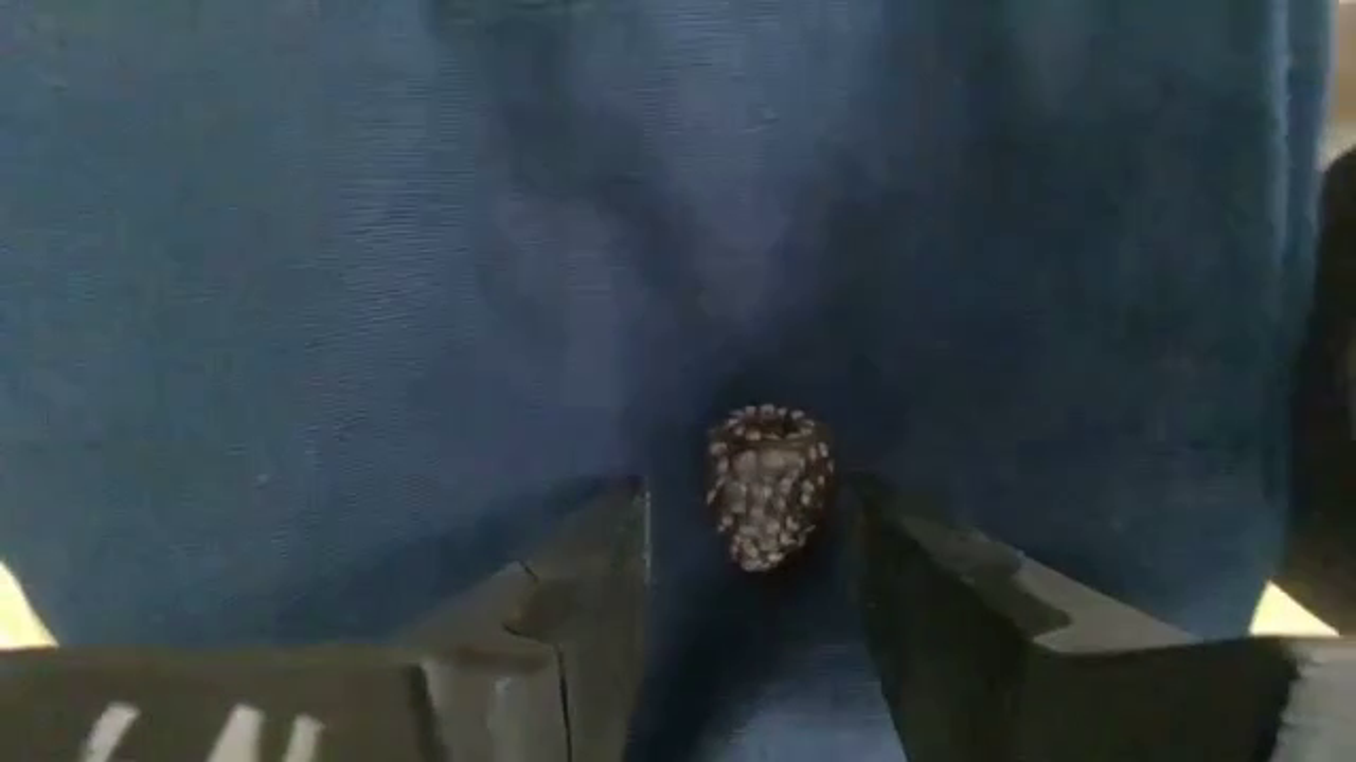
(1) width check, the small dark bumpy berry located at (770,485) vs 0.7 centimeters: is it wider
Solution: yep
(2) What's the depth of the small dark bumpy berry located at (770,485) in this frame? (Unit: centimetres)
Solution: 10.0 centimeters
